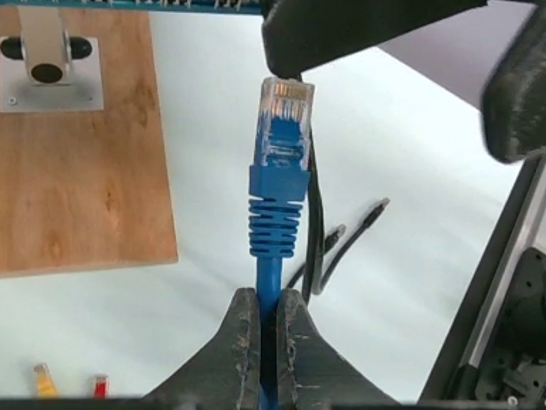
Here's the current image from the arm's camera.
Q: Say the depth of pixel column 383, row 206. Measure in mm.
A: Somewhere near 605 mm.
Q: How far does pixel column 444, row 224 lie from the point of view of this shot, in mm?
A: It's roughly 619 mm from the lens.
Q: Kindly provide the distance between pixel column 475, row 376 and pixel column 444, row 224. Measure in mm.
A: ~171 mm
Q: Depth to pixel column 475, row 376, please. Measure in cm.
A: About 53.0 cm from the camera.
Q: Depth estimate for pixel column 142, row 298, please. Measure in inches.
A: I'd estimate 19.6 in.
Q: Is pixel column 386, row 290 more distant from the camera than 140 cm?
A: no
